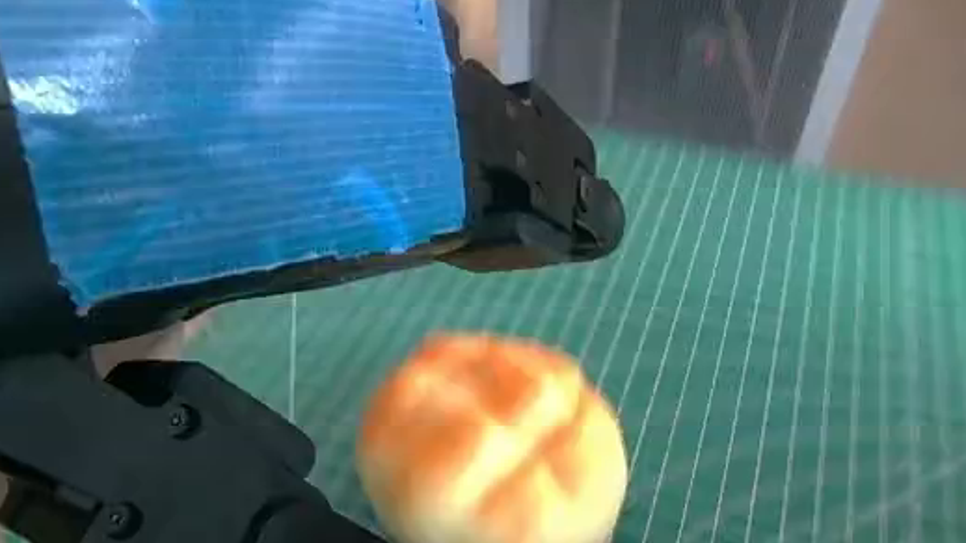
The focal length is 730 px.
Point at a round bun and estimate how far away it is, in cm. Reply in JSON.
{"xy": [494, 460], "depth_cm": 19.3}
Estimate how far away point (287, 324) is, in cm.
29.1
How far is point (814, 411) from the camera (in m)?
0.257
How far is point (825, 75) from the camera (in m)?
1.327
